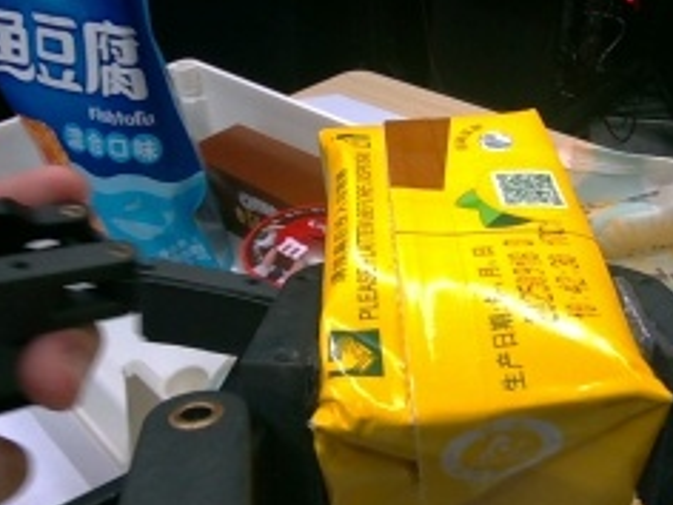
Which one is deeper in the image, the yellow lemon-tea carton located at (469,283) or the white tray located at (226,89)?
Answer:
The white tray.
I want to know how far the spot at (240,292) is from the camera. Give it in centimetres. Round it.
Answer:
Approx. 17 centimetres.
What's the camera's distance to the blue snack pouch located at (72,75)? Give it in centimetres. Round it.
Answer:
Approx. 33 centimetres.
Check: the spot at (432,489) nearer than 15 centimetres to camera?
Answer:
Yep.
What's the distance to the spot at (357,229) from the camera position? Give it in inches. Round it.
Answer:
Approx. 3 inches.
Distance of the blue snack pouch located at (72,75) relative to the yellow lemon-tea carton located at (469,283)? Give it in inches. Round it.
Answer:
Approx. 12 inches.
